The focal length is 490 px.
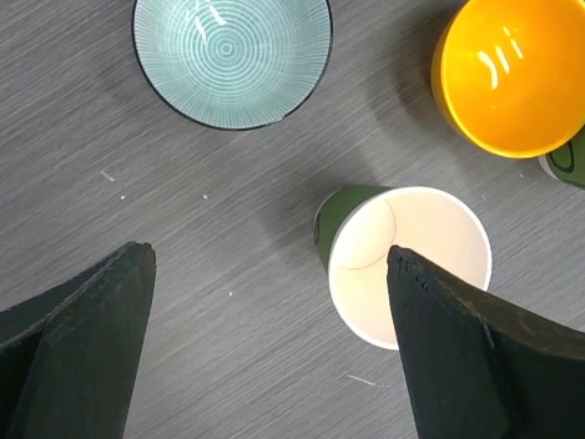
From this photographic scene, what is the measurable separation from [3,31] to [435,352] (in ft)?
1.064

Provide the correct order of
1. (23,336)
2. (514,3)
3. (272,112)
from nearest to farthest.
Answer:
(23,336)
(272,112)
(514,3)

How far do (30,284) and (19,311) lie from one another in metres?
0.273

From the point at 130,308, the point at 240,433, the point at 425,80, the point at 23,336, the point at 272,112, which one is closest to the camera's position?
the point at 23,336

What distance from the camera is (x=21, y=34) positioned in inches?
11.86

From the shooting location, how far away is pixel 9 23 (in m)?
0.299

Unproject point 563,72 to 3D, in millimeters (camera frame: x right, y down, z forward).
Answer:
(181, -98, 324)

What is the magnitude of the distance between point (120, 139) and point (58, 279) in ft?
0.350

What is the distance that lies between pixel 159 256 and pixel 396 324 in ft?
0.775

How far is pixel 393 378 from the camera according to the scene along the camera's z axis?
39.2 centimetres

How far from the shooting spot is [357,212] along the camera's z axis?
245 mm

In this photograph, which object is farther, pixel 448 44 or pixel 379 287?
pixel 379 287

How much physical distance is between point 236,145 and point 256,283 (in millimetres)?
101

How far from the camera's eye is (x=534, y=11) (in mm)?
313

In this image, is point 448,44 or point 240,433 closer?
point 448,44

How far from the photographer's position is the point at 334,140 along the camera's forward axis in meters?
0.348

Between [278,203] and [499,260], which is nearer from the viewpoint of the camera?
[278,203]

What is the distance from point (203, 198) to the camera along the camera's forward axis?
1.118ft

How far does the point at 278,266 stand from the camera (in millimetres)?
359

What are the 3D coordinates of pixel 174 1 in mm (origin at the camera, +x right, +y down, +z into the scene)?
(-71, -130, 283)

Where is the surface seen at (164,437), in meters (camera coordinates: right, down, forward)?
(-0.096, 0.162, 0.369)

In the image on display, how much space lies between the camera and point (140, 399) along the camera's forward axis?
0.361 m
